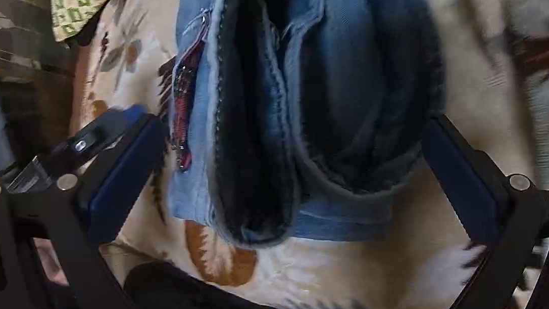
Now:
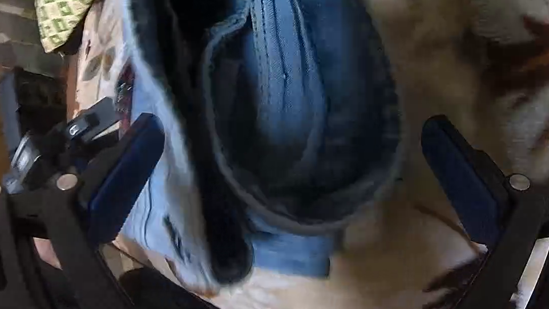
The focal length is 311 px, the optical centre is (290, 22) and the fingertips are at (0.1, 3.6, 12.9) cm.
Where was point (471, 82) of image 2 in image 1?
[505, 68]
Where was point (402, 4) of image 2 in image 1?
[451, 11]
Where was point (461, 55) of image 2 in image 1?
[499, 49]
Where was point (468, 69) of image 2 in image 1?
[504, 58]
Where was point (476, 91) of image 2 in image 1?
[509, 74]
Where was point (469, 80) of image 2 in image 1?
[504, 66]
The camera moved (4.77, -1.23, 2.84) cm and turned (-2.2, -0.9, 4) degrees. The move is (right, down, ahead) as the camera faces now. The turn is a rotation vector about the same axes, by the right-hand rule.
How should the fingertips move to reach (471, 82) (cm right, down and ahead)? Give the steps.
Match in image 1: (505, 68)
Lens distortion: too large to triangulate
Depth: about 11.3 cm
Right of the camera: about 7.6 cm
Down from the camera: about 2.5 cm
From the fingertips = (right, down, depth) - fingertips = (7.6, 2.5, 11.3) - (0.1, 3.6, 12.9) = (7.5, -1.1, -1.6) cm
If I closed now, would that point be between the fingertips? no
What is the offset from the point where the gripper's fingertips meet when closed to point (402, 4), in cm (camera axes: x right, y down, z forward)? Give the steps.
Match in image 1: (451, 11)
Lens distortion: too large to triangulate
Depth: about 15.3 cm
Right of the camera: about 5.8 cm
Down from the camera: about -0.9 cm
From the fingertips = (right, down, depth) - fingertips = (5.8, -0.9, 15.3) - (0.1, 3.6, 12.9) = (5.7, -4.5, 2.4) cm
If I closed now, would that point be between the fingertips? no
